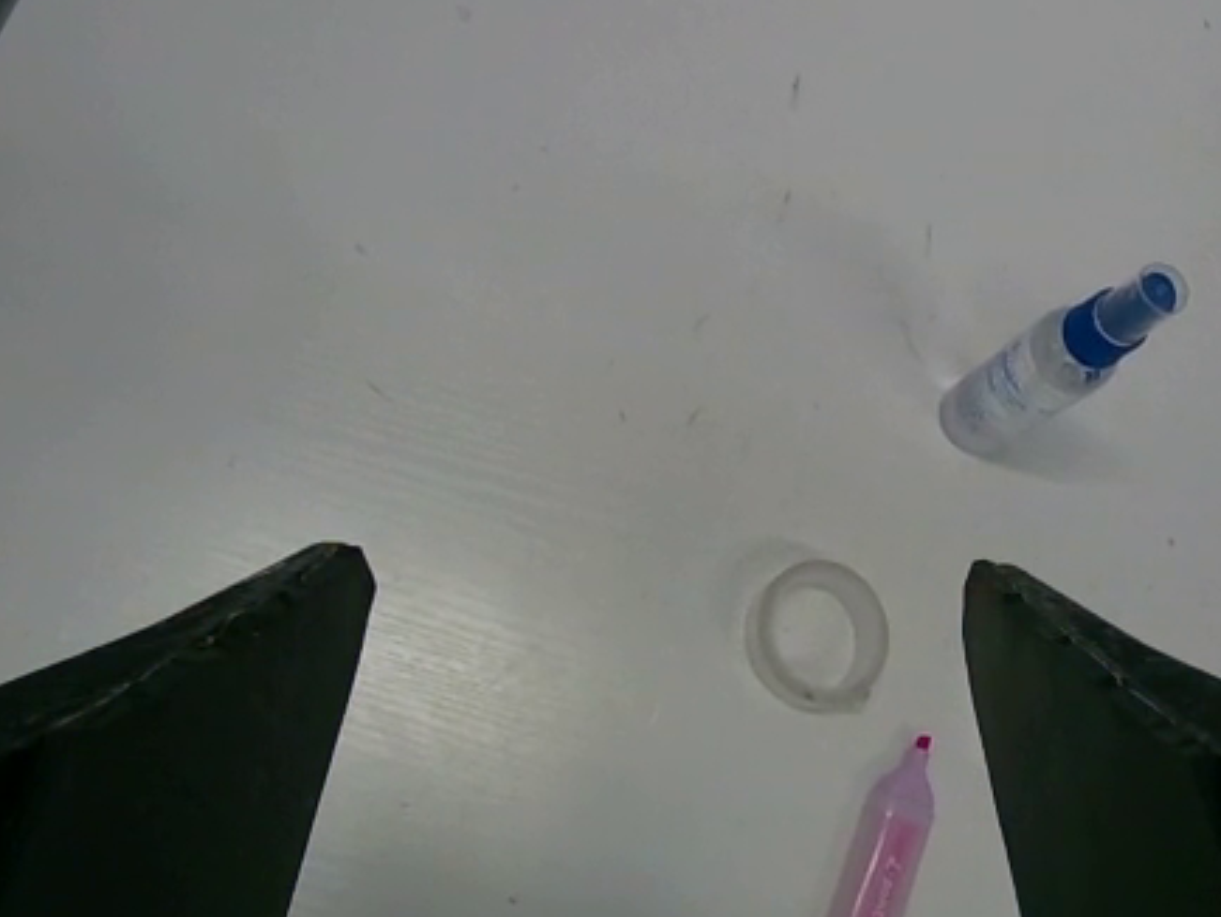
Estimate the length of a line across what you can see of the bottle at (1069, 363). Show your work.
Physical size ≈ 3.0 cm
Edge pixels: (1038, 321), (1092, 393)
Apparent size = √((1092 − 1038)² + (393 − 321)²) = 90 px
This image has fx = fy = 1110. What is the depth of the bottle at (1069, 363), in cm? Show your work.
Depth = focal length × physical size / apparent size = 1110 × 3.0 / 90 = 37.0 cm
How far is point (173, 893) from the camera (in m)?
0.098
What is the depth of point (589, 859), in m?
0.372
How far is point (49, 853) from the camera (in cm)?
8.0
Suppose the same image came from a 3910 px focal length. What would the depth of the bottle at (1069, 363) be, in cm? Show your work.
Depth = focal length × physical size / apparent size = 3910 × 3.0 / 90 = 130.3 cm
